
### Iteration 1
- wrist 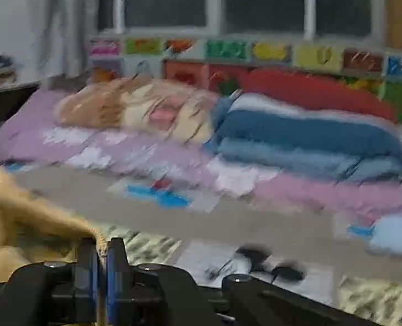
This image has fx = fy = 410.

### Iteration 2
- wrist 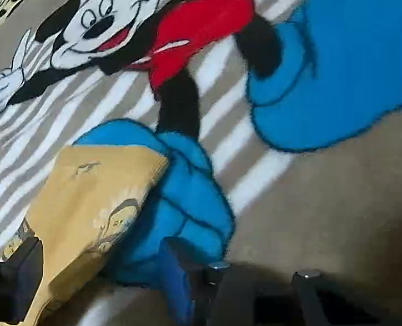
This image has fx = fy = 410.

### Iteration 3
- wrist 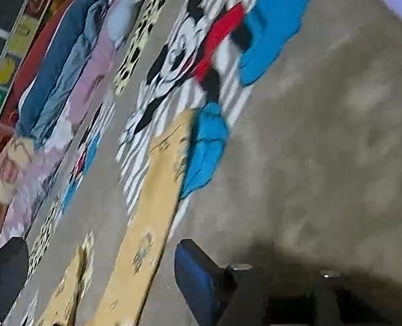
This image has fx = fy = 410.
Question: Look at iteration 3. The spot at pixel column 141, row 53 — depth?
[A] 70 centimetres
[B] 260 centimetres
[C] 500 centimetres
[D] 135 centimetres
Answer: A

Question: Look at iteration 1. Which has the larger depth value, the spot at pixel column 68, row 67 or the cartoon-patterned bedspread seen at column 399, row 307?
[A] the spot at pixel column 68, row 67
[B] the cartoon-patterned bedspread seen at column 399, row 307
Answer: A

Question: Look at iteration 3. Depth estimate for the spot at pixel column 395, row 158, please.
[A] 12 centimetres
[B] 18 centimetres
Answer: A

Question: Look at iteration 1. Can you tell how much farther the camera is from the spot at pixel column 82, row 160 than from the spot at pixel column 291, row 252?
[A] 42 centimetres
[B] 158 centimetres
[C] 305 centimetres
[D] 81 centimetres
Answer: A

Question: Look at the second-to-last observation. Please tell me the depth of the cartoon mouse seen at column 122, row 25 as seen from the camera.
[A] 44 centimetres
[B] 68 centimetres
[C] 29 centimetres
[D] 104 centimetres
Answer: C

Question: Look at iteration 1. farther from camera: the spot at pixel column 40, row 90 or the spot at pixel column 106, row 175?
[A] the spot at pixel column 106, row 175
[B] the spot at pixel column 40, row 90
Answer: B

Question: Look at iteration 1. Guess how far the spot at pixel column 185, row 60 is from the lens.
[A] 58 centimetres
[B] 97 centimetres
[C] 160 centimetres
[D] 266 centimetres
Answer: C

